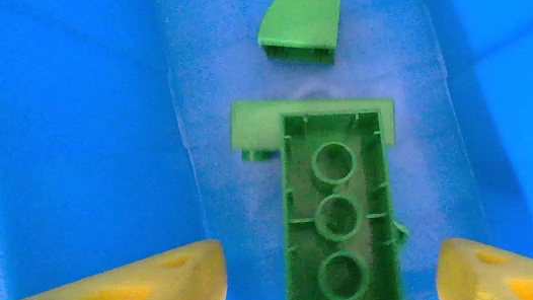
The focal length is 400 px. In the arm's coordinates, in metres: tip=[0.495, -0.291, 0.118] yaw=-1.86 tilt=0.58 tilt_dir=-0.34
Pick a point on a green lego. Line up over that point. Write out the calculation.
Green lego: at (298, 30)
Where the gripper would land: (328, 235)
Error right in the image ≈ -0.011 m
Error up in the image ≈ 0.074 m
Image right, in the arm's axes = (cos(yaw), sin(yaw)) = (cos(-1.86), sin(-1.86)) = (-0.285, -0.958)
Image up, in the arm's axes = (-sin(yaw), cos(yaw)) = (0.958, -0.285)
Move = error right × image right + error up × image up = -0.011 × (-0.285, -0.958) + 0.074 × (0.958, -0.285) = (0.074, -0.011) m
Goal = tip + move = (0.495, -0.291) + (0.074, -0.011) = (0.569, -0.302) m
Length of the move = √(0.074² + (-0.011)²) = 0.075 m
Already lined up (within 0.02 m)? 0.075 ≥ 0.02, so no
